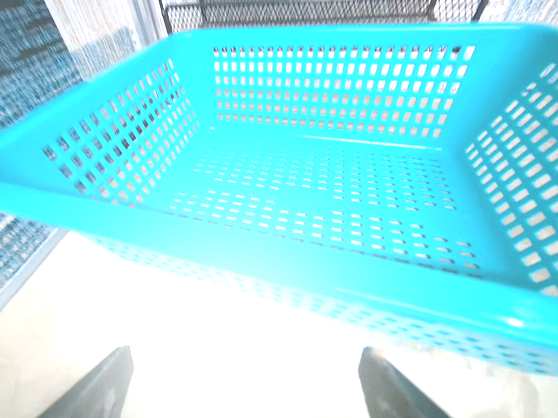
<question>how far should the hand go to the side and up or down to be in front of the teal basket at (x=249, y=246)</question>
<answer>right 2 millimetres; up 42 millimetres</answer>
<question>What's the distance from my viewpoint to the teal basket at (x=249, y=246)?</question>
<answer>73 millimetres</answer>
